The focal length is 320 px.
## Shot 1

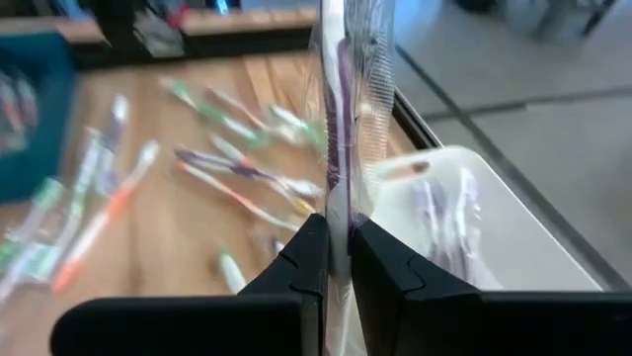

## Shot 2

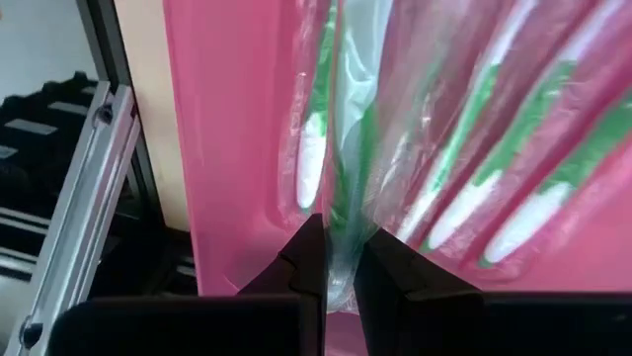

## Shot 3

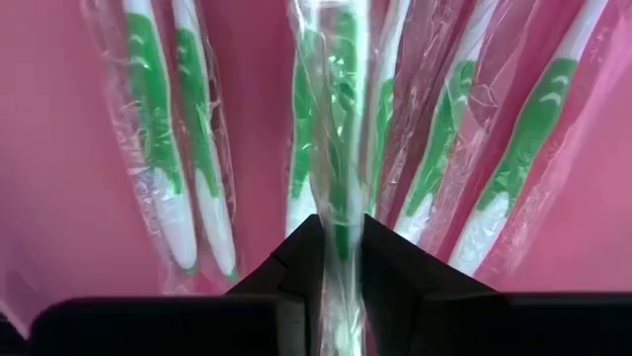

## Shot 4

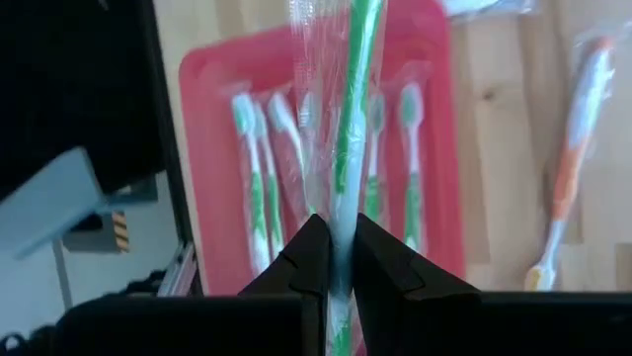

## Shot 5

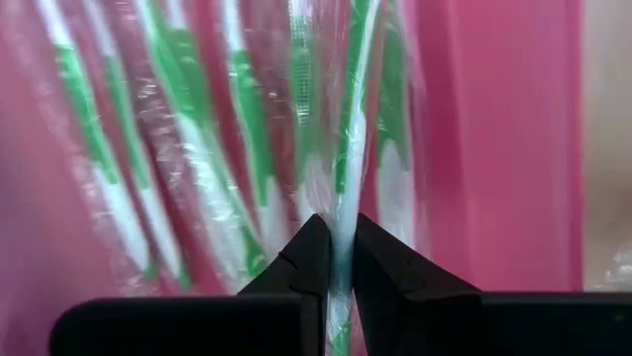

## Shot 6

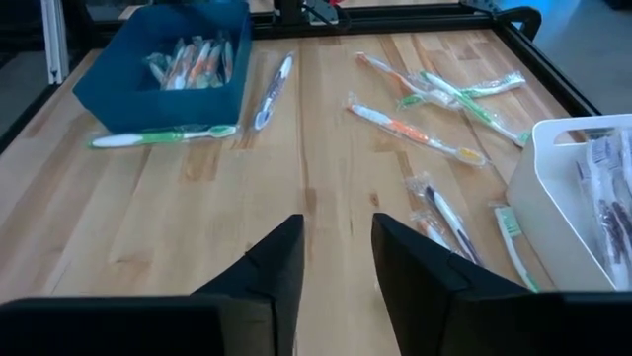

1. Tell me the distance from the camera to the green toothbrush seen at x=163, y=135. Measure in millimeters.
~399 millimetres
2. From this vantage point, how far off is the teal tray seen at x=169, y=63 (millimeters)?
~492 millimetres
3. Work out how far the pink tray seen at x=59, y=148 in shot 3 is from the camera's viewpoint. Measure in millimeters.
~121 millimetres
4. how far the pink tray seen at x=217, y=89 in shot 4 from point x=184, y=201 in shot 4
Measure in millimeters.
~137 millimetres
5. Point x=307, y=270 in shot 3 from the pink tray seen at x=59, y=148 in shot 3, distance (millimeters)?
~113 millimetres
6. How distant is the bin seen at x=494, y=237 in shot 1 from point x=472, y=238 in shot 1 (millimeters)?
~45 millimetres
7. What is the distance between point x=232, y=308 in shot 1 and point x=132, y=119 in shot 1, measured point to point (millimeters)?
~456 millimetres
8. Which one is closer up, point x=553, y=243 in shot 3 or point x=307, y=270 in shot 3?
Point x=307, y=270 in shot 3
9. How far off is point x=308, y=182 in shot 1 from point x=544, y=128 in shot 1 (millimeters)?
~2072 millimetres
